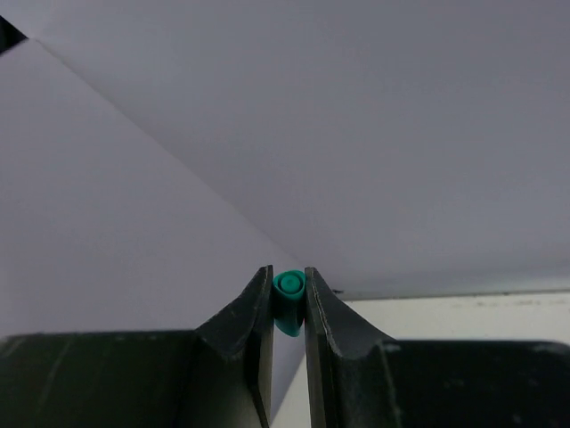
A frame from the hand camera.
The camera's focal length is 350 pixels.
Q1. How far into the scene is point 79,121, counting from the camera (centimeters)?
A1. About 74.3 cm

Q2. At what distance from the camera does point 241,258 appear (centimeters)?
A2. About 88.1 cm

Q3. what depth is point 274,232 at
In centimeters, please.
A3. About 85.2 cm

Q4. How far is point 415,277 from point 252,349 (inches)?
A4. About 26.9 in

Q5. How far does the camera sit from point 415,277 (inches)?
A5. About 27.5 in

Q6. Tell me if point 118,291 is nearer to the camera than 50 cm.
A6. No

